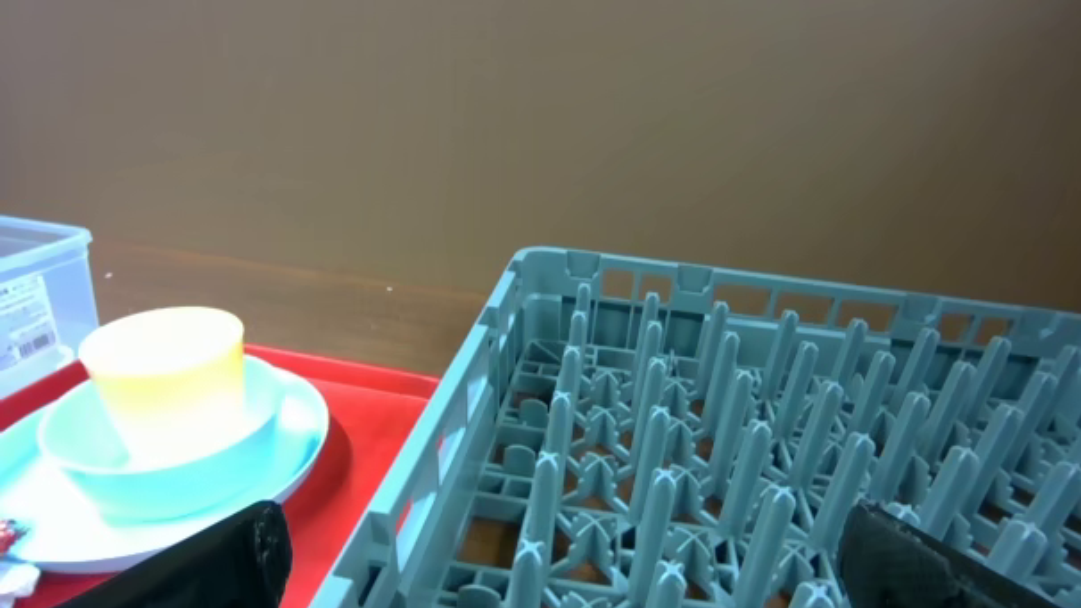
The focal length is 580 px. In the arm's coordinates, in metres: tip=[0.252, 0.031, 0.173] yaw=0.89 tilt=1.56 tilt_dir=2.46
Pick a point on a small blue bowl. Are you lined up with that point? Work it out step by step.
Small blue bowl: pixel (181, 468)
Where the gripper would land, going straight down: below the image
Offset right in the image ≈ -0.184 m
Offset up in the image ≈ 0.159 m
Image right, in the arm's axes = (cos(yaw), sin(yaw)) = (cos(0.89), sin(0.89)) = (0.629, 0.777)
Image up, in the arm's axes = (-sin(yaw), cos(yaw)) = (-0.777, 0.629)
Move = offset right × image right + offset up × image up = -0.184 × (0.629, 0.777) + 0.159 × (-0.777, 0.629) = (-0.239, -0.043) m
New position = tip + move = (0.252, 0.031) + (-0.239, -0.043) = (0.013, -0.012) m
Length of the move = √((-0.239)² + (-0.043)²) = 0.243 m
Lined up (within 0.02 m)? 0.243 ≥ 0.02, so no
